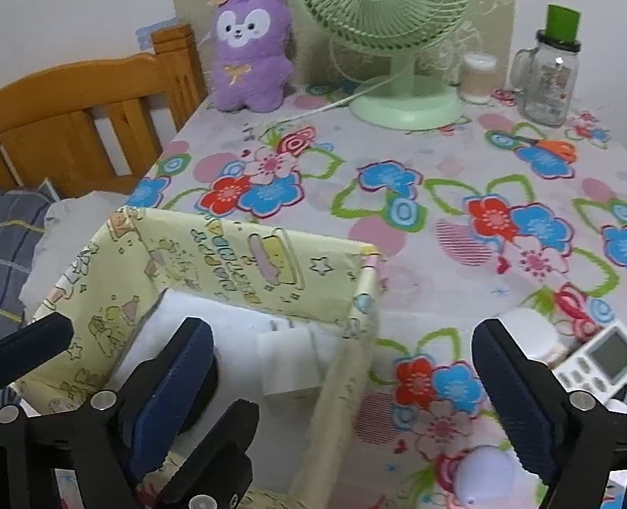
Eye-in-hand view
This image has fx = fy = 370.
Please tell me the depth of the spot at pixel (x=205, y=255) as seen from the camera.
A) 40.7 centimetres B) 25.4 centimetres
B) 25.4 centimetres
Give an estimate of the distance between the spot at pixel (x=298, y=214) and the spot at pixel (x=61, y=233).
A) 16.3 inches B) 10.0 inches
A) 16.3 inches
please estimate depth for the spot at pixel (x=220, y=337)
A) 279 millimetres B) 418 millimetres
A) 279 millimetres
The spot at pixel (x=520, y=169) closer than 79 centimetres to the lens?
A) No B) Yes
B) Yes
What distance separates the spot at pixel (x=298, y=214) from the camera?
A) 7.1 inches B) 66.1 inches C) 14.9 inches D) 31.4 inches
C) 14.9 inches
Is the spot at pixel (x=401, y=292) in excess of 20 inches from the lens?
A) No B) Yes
A) No
